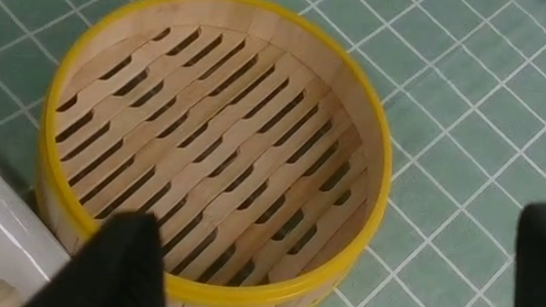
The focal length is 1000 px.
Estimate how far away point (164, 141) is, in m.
0.65
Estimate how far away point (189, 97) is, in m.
0.68
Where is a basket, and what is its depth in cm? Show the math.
Pixel: (216, 130)
Endpoints: (74, 44), (351, 265)
Apparent size = √((351 − 74)² + (265 − 44)²) = 354 px
Actual size ≈ 22.2 cm
Distance = focal length × actual size ÷ apparent size = 1000 × 22.2 ÷ 354 = 62.7 cm
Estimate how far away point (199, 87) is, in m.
0.69
